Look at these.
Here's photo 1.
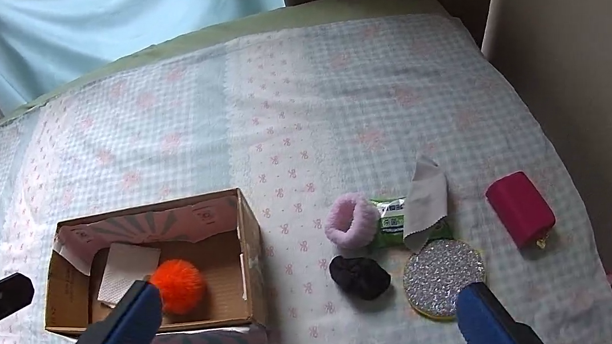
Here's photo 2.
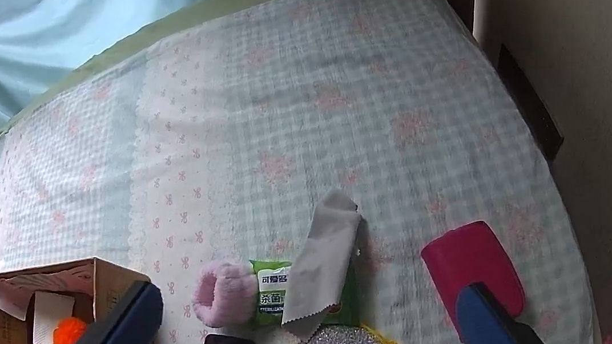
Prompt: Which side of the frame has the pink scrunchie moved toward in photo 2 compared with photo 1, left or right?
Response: Left.

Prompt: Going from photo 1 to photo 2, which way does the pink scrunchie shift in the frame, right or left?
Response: Left.

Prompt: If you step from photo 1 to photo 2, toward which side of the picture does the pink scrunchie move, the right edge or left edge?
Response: Left edge.

